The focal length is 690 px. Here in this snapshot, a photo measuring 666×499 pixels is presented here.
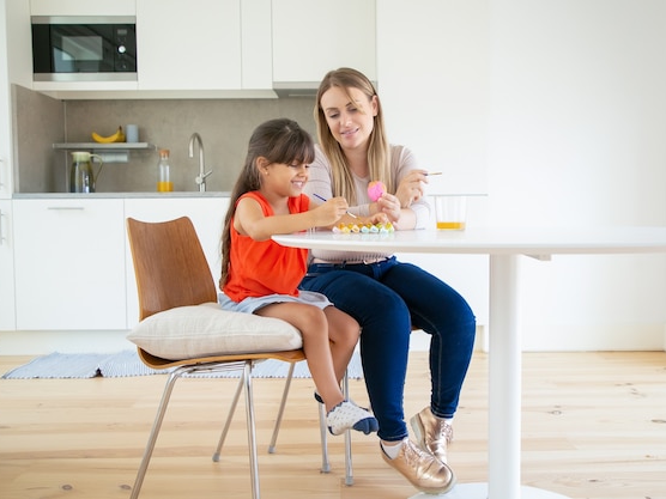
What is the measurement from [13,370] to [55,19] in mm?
1836

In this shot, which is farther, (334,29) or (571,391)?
(334,29)

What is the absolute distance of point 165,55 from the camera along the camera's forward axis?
3641 mm

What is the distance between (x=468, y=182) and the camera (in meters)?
3.42

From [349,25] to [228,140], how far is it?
0.99 m

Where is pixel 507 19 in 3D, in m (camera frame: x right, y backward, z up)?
(0.89, -3.50, 1.17)

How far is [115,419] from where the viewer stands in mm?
2445

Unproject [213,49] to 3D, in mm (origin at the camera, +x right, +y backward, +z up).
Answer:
(-630, -3639, 1057)

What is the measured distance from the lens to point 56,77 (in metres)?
3.64

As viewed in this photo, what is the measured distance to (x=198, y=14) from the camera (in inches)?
143

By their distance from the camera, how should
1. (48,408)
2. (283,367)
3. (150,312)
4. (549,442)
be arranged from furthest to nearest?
(283,367) → (48,408) → (549,442) → (150,312)

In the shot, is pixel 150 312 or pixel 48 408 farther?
pixel 48 408

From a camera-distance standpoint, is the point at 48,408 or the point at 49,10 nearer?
the point at 48,408

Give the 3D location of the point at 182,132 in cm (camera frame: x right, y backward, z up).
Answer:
(-89, -407, 69)

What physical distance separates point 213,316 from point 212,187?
266 centimetres

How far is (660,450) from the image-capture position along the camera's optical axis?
81.0 inches

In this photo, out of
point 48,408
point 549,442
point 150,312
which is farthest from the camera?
point 48,408

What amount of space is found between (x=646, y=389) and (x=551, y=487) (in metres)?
1.21

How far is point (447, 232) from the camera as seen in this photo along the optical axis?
158 centimetres

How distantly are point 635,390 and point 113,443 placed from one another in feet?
6.54

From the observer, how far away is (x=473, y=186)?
342 cm

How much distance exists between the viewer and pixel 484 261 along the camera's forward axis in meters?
3.46

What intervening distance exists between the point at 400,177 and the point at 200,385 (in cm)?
141
